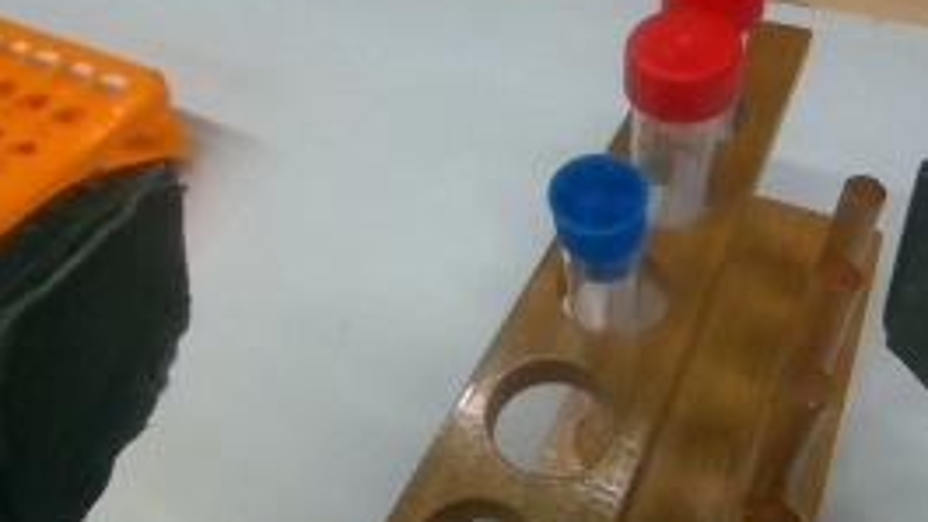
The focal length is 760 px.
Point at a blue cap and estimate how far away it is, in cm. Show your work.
Position in the image: (600, 187)
Opposite edges: (597, 155), (597, 264)
Size in the image = 264 − 155 = 109 px
True size ≈ 1.8 cm
Distance = focal length × true size ÷ size in the image = 760 × 1.8 ÷ 109 = 12.6 cm
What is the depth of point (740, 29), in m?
0.151
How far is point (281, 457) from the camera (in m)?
0.229
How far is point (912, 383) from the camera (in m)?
0.219
